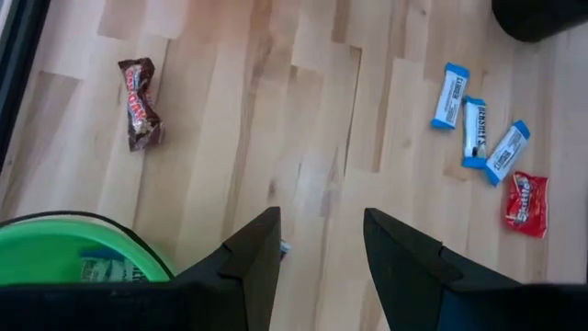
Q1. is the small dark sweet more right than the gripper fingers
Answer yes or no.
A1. No

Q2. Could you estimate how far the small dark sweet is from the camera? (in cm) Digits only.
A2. 30.5

